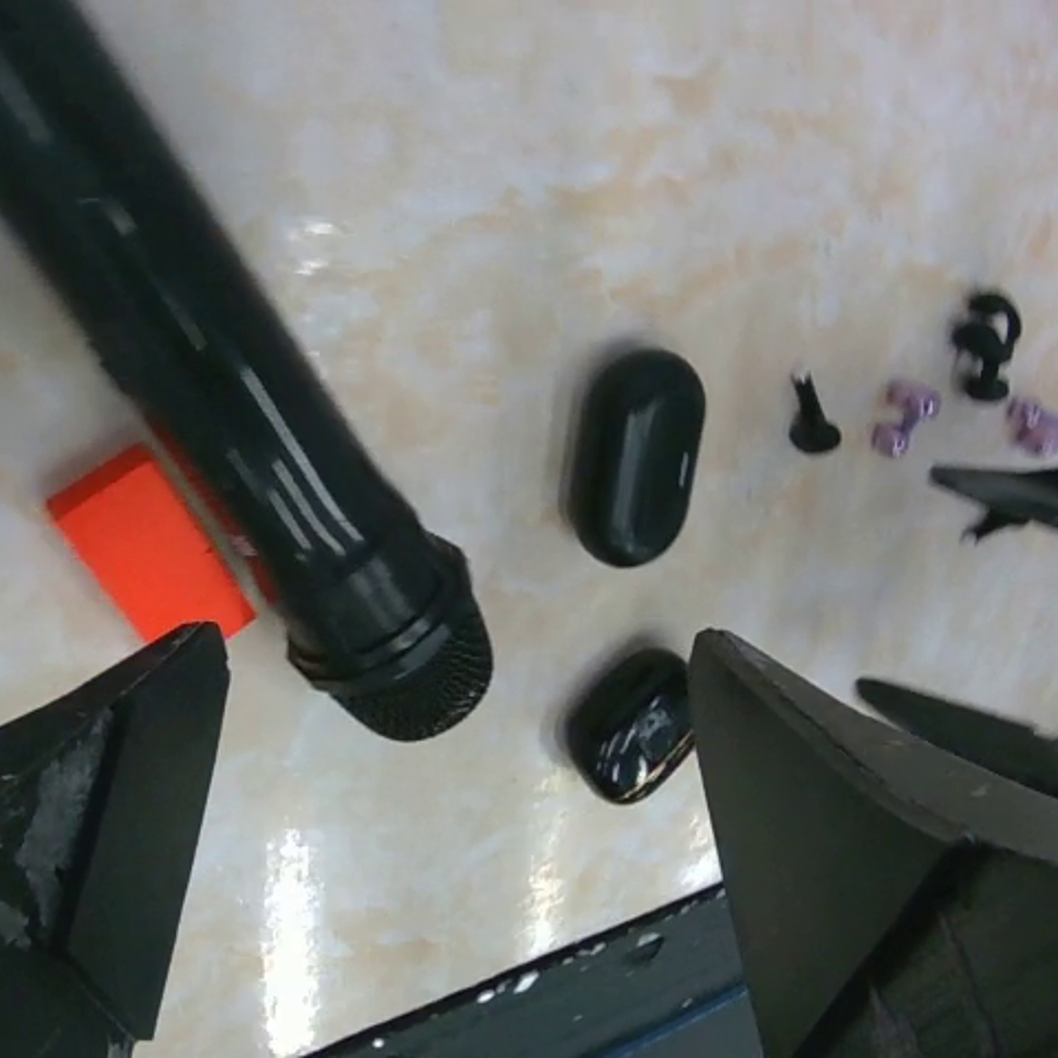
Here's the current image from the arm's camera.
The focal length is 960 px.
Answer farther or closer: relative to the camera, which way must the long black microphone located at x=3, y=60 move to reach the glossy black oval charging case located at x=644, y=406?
Farther.

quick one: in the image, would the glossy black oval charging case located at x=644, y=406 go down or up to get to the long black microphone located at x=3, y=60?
Up.

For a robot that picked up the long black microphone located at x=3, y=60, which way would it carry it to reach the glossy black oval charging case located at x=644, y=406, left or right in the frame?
Right.

